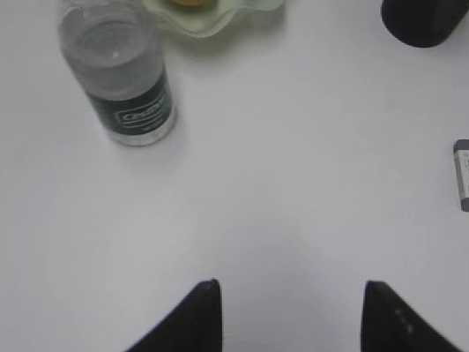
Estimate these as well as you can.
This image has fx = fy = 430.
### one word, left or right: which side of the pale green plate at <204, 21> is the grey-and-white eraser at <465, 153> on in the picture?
right

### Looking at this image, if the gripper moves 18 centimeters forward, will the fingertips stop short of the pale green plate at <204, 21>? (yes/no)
yes

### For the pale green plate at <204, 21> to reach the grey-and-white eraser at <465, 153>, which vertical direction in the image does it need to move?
down

